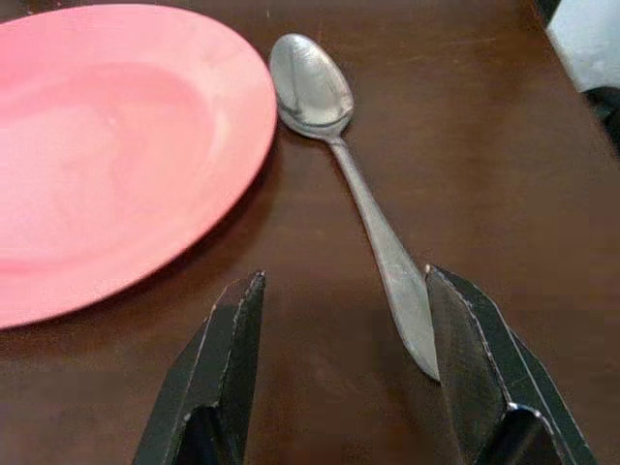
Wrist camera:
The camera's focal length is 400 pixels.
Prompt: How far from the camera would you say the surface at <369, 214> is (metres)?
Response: 0.162 metres

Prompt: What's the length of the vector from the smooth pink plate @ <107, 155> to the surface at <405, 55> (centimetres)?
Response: 17.3 centimetres

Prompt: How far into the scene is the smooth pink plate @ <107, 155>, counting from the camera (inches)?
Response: 7.5 inches

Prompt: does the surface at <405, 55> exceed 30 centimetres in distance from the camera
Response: no

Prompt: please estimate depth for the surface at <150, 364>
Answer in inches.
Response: 5.3 inches

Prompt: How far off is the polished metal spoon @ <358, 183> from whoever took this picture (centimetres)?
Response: 17.1 centimetres

